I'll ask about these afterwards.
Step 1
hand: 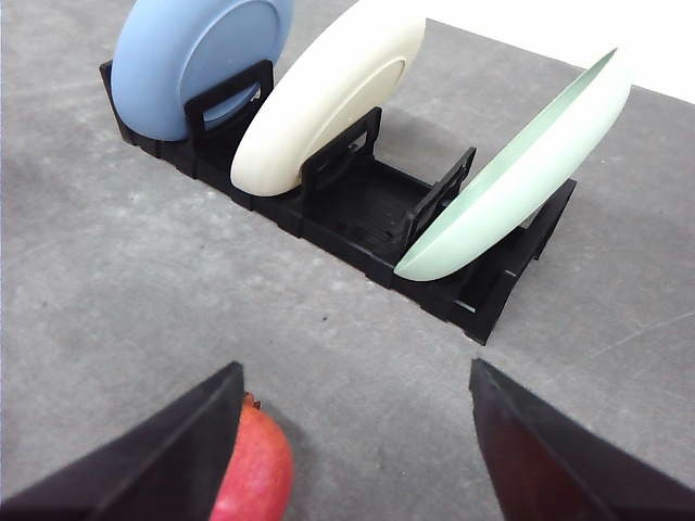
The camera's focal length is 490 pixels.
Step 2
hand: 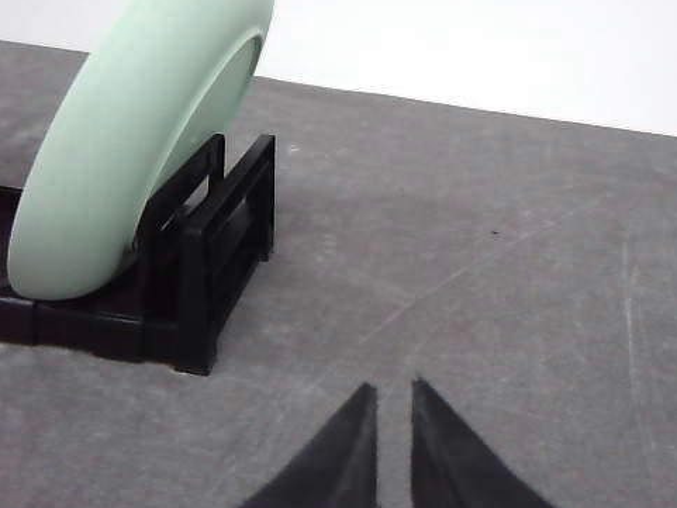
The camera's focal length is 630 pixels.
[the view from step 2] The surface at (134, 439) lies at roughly 274 millimetres from the camera.
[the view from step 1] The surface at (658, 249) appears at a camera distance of 437 millimetres.
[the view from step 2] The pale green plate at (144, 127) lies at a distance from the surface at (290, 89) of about 474 millimetres.
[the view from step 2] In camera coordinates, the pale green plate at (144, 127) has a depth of 235 millimetres.
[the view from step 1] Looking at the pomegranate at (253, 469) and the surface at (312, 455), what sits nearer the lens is the pomegranate at (253, 469).
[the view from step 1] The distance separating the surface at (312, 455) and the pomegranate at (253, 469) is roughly 77 millimetres.
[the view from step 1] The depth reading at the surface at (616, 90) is 255 millimetres.
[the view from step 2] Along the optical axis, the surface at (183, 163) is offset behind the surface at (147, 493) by 58 millimetres.
